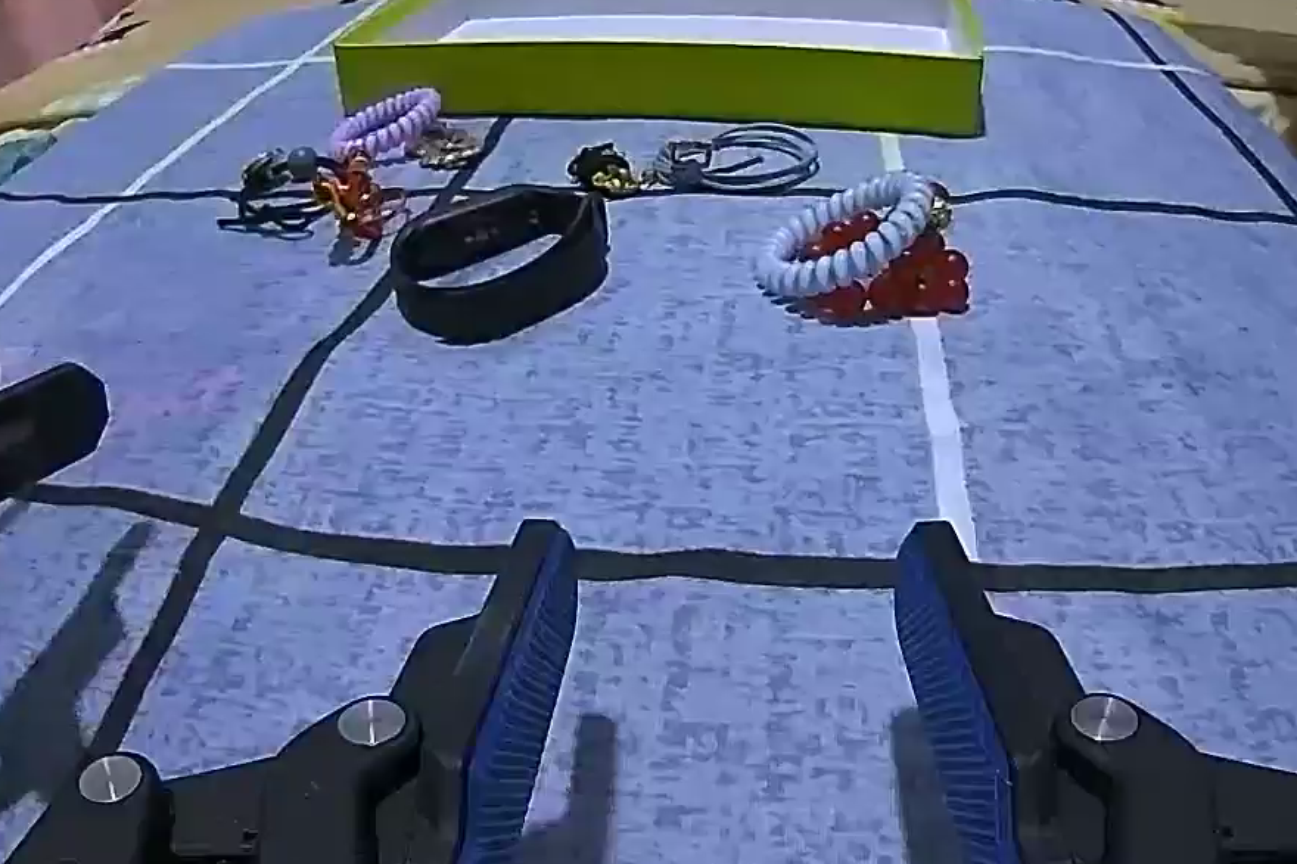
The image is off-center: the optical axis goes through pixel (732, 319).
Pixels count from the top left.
<question>so where's the black wristband relative to the camera? x, y, z please, in inches, axes x forward, y right, z down.</question>
<answer>(10.4, -3.3, -1.0)</answer>
